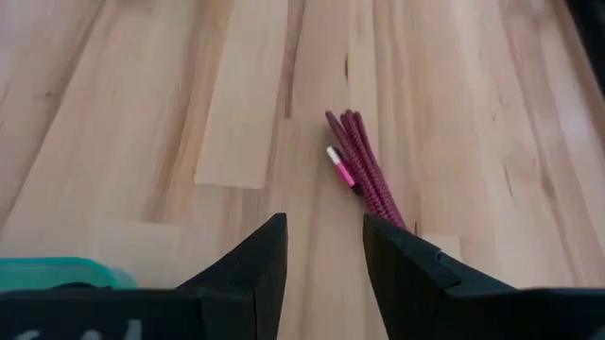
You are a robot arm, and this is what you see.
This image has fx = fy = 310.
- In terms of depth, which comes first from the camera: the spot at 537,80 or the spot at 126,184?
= spot at 126,184
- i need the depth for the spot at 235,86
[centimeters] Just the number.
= 20.8
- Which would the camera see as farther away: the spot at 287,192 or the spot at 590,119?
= spot at 590,119
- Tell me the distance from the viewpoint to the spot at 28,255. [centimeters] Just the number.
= 15.7
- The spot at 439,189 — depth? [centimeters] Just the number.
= 19.2
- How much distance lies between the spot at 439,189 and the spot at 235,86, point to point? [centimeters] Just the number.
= 14.9
